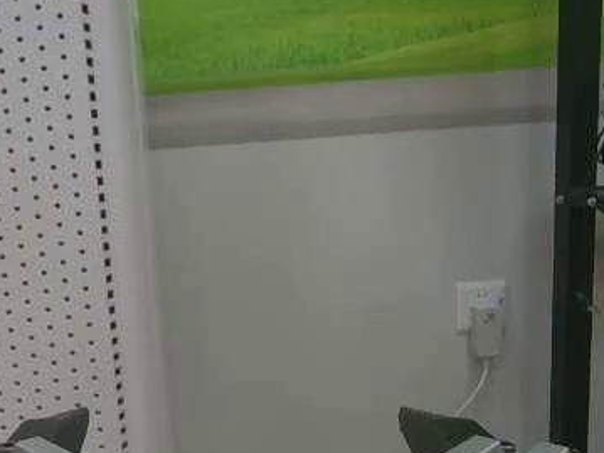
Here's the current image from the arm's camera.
the depth at pixel <275, 15>? Report lengths in cm. No need to be exact.
The depth is 106 centimeters.

If I'm looking through this camera, how far away is pixel <603, 90>? Report lengths in cm. No need to be exact.
About 116 centimeters.

quick q: pixel <98, 275> farther from cam than pixel <589, 251>?
Nope

Give me the depth of pixel <564, 396>. Report lengths in cm. No need to be exact.
Estimated at 106 centimeters.

What's the spatial distance between pixel <207, 125> and pixel <564, 396>? Report lengths in cm. No need to be exact.
Straight line: 70 centimeters.

From where this photo was taken, how far away is pixel <207, 125>? Report lengths in cm. No need to be exact.
Its depth is about 106 centimeters.

Depth estimate for pixel <216, 127>, please. Report lengths in cm. No need to be exact.
Its depth is about 107 centimeters.

